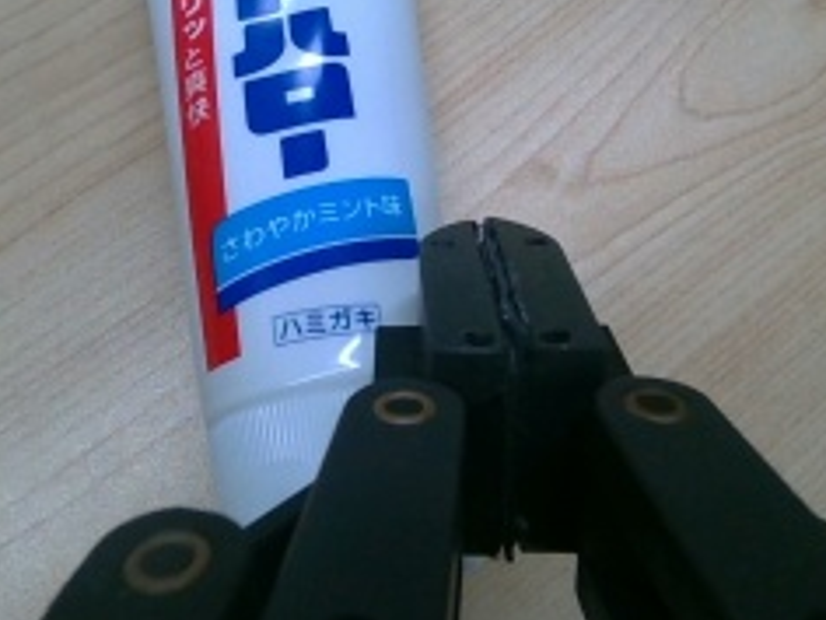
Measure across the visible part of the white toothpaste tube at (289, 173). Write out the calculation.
True size ≈ 4.2 cm
Edges: (176, 190), (429, 154)
Size in pixels = sqrt((429 - 176)^2 + (190 - 154)^2) = 256 px
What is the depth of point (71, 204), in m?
0.147
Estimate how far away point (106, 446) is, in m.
0.133
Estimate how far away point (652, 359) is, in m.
0.143
